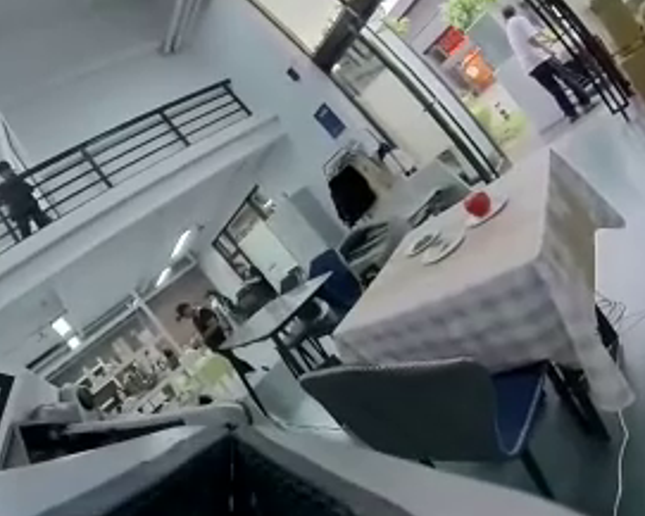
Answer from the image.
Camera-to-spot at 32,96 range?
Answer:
Roughly 3.55 metres.
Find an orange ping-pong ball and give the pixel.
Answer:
No orange ping-pong ball in view, so I can't say.
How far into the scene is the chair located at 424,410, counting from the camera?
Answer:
Roughly 0.73 metres.
